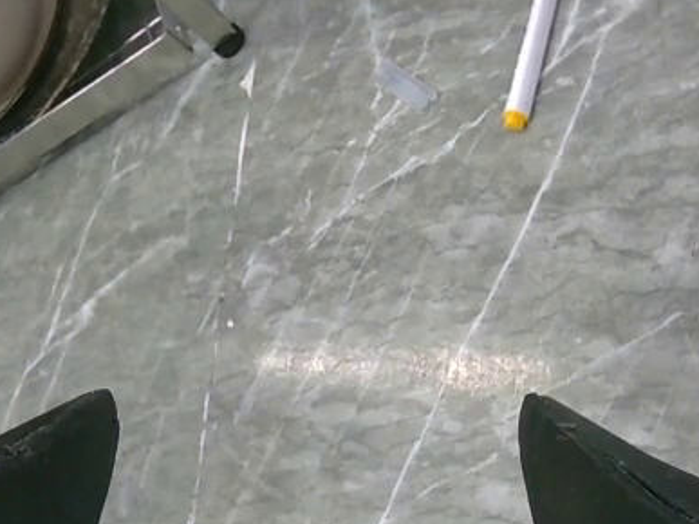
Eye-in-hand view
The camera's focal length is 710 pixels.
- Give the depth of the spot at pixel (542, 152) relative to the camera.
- about 14.7 inches
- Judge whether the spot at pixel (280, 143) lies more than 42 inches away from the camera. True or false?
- false
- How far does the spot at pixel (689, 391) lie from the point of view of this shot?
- about 12.2 inches
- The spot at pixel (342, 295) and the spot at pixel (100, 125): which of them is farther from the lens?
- the spot at pixel (100, 125)
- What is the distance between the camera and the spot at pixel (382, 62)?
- about 17.0 inches
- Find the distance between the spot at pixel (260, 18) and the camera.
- about 19.1 inches
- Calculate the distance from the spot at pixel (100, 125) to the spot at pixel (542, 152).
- about 12.8 inches
